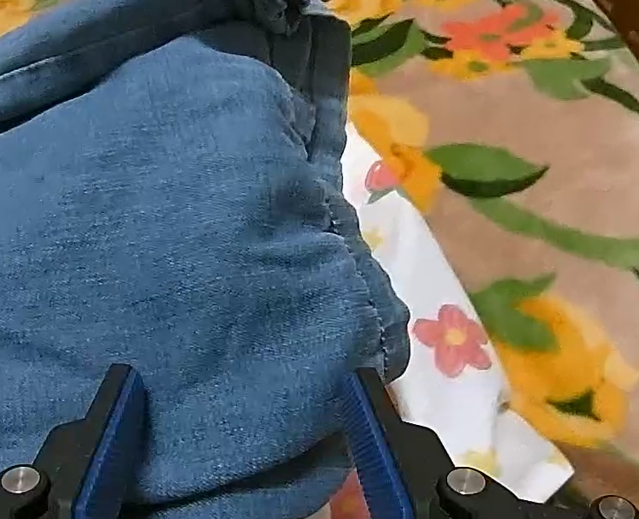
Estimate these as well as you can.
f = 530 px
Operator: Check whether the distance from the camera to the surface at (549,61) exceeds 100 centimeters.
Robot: no
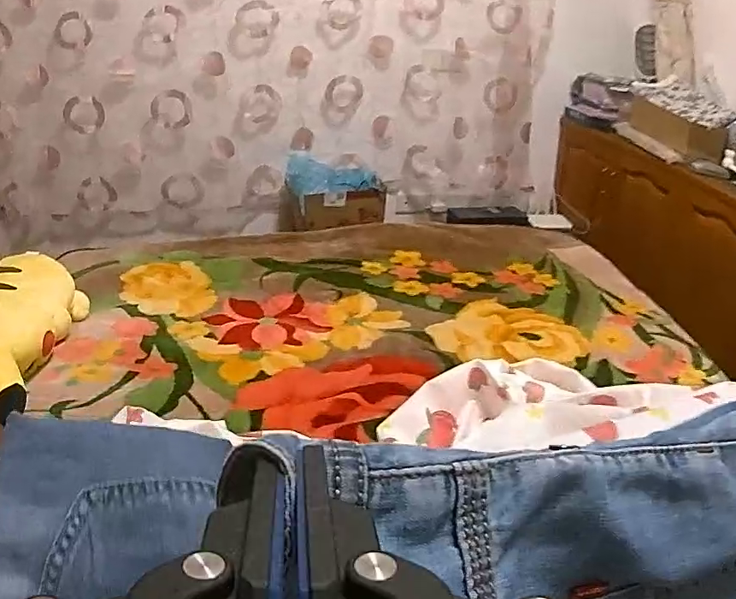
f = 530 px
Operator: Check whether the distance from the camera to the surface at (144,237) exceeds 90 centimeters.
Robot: yes
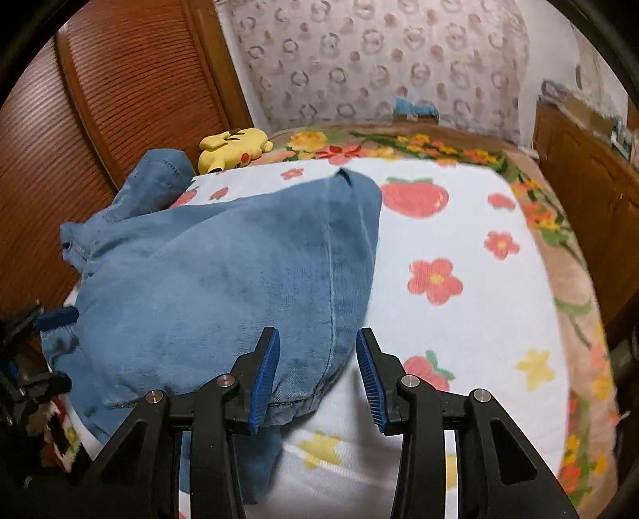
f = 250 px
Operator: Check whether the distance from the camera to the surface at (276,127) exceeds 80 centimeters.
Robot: yes
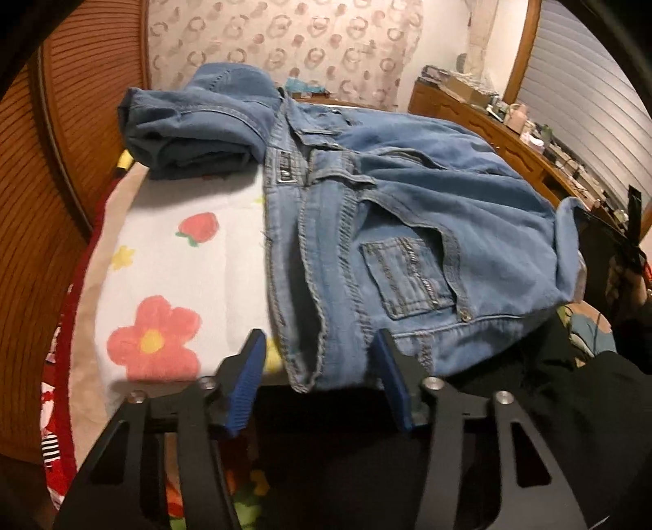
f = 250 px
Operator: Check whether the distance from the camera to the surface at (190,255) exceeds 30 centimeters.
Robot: no
